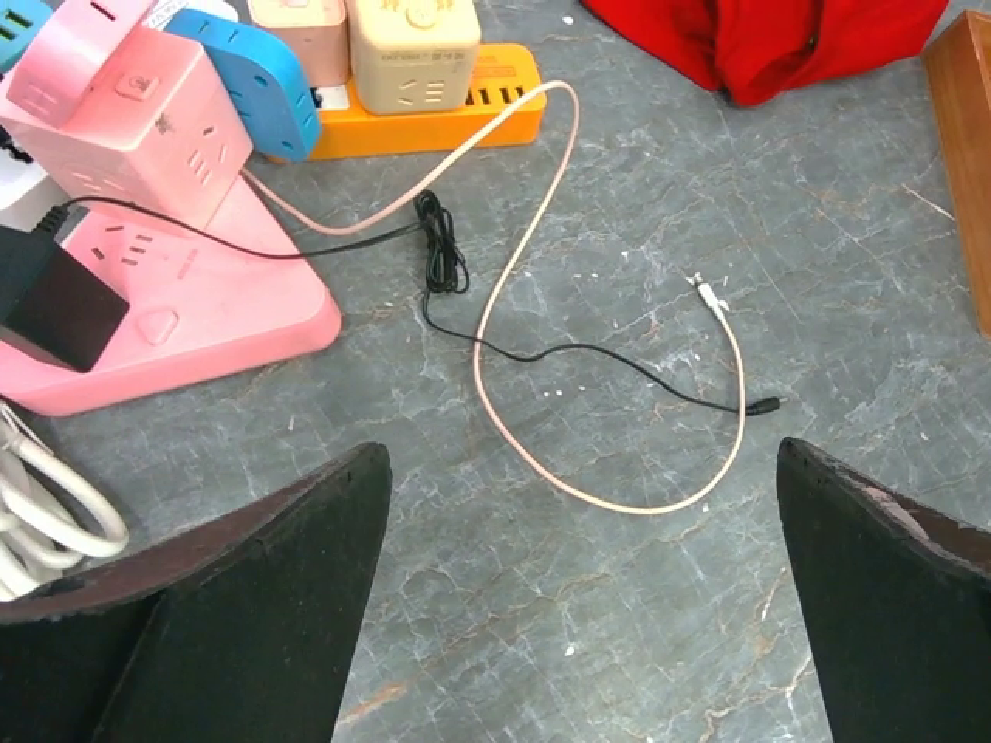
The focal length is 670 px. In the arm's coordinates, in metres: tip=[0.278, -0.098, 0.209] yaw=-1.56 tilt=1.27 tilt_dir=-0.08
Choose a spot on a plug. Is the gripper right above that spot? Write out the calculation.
Plug: at (25, 293)
Going straight down, the gripper lands at: (471, 555)
Gap right in the picture ≈ -0.170 m
Gap up in the picture ≈ 0.075 m
Picture right, in the arm's axes = (cos(yaw), sin(yaw)) = (cos(-1.56), sin(-1.56)) = (0.011, -1.000)
Picture up, in the arm's axes = (-sin(yaw), cos(yaw)) = (1.000, 0.011)
Move = gap right × picture right + gap up × picture up = -0.170 × (0.011, -1.000) + 0.075 × (1.000, 0.011) = (0.073, 0.171) m
Target = tip + move = (0.278, -0.098) + (0.073, 0.171) = (0.351, 0.073) m
Length of the move = √(0.073² + 0.171²) = 0.186 m
Lined up (within 0.02 m)? 0.186 ≥ 0.02, so no
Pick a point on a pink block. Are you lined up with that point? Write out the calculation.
Pink block: at (229, 313)
Going straight down, the gripper lands at: (471, 555)
Gap right in the picture ≈ -0.115 m
Gap up in the picture ≈ 0.093 m
Picture right, in the arm's axes = (cos(yaw), sin(yaw)) = (cos(-1.56), sin(-1.56)) = (0.011, -1.000)
Picture up, in the arm's axes = (-sin(yaw), cos(yaw)) = (1.000, 0.011)
Move = gap right × picture right + gap up × picture up = -0.115 × (0.011, -1.000) + 0.093 × (1.000, 0.011) = (0.092, 0.116) m
Target = tip + move = (0.278, -0.098) + (0.092, 0.116) = (0.370, 0.018) m
Length of the move = √(0.092² + 0.116²) = 0.148 m
Lined up (within 0.02 m)? 0.148 ≥ 0.02, so no
